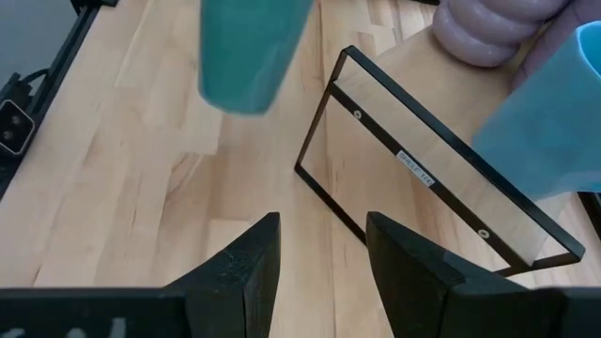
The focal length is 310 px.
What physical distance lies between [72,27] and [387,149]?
0.45 m

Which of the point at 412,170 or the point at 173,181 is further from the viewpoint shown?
the point at 173,181

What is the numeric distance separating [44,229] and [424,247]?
0.35m

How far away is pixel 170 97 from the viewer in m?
0.39

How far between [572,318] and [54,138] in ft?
1.40

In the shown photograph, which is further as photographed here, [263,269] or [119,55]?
[119,55]

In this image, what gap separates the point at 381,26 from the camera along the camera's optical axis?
1.821 feet

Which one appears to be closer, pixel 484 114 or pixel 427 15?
pixel 484 114

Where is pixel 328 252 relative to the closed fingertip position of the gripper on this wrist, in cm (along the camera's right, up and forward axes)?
(2.2, -7.1, 22.7)

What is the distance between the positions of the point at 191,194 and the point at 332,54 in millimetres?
317

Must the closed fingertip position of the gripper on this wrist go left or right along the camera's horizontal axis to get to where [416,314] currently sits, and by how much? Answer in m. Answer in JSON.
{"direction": "right", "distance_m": 0.018}

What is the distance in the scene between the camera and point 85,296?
3.4 centimetres

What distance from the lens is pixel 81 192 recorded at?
0.31 m

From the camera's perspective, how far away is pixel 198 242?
0.31 meters

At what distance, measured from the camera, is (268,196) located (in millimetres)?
353

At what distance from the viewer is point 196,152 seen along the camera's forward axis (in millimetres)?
361

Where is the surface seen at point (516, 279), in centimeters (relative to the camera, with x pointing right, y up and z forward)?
(26.5, -13.1, 36.6)

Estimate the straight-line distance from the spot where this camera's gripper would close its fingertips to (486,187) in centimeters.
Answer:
15.2

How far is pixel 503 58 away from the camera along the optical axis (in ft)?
0.94

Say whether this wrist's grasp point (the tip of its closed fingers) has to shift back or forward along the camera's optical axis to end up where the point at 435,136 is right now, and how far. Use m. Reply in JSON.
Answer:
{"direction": "forward", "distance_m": 0.101}

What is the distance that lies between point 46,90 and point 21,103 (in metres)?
0.05

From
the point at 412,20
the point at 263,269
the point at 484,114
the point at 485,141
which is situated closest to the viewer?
the point at 263,269

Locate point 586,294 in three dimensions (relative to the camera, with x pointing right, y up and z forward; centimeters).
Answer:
(3.4, -1.4, 3.6)

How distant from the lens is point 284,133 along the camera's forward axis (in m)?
0.40

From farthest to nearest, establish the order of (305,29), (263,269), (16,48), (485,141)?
(305,29)
(16,48)
(485,141)
(263,269)

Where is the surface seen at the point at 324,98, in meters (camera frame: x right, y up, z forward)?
(0.023, 0.065, 0.270)

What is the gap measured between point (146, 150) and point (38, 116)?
12.2cm
